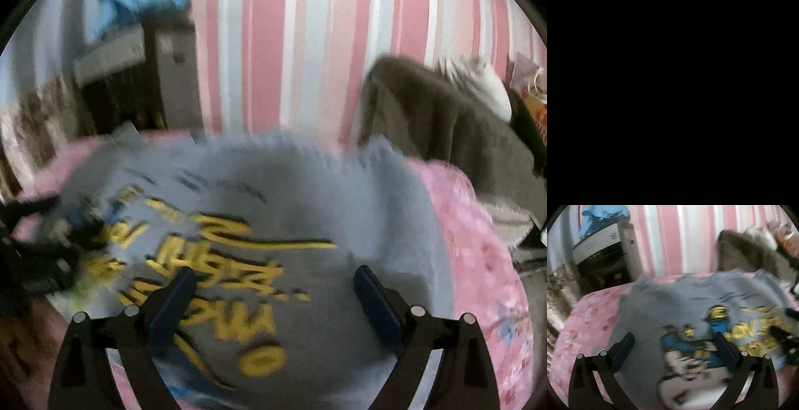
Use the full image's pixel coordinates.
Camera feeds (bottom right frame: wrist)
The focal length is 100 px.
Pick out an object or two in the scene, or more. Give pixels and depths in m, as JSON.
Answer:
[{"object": "pink floral cover", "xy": [591, 318], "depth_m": 0.214}]

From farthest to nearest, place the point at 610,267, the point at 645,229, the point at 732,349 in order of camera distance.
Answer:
the point at 645,229 > the point at 610,267 > the point at 732,349

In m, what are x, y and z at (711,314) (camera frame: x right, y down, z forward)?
(0.056, 0.011, 0.132)

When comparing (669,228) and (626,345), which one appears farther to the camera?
(669,228)

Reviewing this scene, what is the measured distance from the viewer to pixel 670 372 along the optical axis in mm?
84

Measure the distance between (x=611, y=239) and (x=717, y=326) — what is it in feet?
1.68

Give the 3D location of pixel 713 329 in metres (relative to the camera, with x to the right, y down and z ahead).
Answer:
(0.053, 0.030, 0.116)

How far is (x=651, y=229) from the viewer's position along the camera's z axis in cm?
53.0

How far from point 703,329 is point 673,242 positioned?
28.21 inches

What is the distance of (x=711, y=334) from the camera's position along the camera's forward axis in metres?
0.11

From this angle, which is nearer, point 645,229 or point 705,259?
point 645,229

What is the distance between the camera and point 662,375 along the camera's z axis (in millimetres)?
82

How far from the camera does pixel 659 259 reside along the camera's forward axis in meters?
0.71

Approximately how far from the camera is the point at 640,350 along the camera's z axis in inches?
4.11

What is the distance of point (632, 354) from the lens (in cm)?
9.9

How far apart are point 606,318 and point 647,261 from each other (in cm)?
63.7

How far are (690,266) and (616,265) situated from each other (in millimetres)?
581

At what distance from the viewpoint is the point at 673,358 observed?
9.6cm
